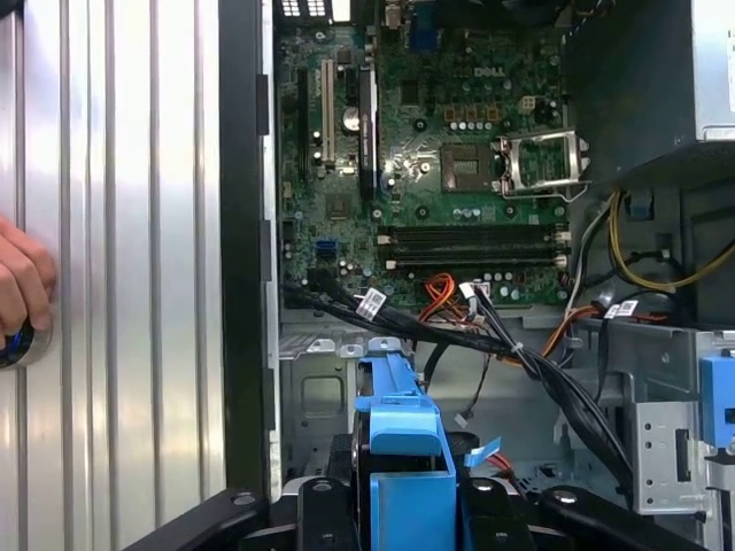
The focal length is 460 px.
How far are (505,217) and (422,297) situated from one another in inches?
3.93

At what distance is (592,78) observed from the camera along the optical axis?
0.36 metres

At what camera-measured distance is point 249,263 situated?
229 mm

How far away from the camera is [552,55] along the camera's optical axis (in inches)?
15.45

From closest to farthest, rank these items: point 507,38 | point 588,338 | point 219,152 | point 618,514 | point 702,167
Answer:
point 618,514, point 219,152, point 702,167, point 588,338, point 507,38

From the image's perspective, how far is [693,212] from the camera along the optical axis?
15.52 inches

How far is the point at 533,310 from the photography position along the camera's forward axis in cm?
39.8

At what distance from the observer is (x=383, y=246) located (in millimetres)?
376

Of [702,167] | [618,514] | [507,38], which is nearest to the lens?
[618,514]

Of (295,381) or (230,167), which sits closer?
(230,167)

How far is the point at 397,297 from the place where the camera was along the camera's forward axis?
386mm

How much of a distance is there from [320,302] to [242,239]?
11.5 cm

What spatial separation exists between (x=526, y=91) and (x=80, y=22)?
401 mm

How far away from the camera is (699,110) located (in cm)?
25.2

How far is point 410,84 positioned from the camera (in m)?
0.39

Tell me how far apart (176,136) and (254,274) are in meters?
0.24

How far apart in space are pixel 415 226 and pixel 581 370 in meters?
0.17

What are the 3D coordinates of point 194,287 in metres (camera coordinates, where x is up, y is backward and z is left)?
(-0.006, -0.402, 0.150)

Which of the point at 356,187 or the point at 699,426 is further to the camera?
the point at 356,187

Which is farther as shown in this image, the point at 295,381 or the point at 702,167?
the point at 295,381

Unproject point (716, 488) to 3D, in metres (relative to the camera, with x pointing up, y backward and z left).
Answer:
(-0.112, -0.243, -0.190)

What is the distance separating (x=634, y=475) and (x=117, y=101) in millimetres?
480

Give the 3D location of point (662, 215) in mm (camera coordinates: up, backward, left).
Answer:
(58, -402, -265)
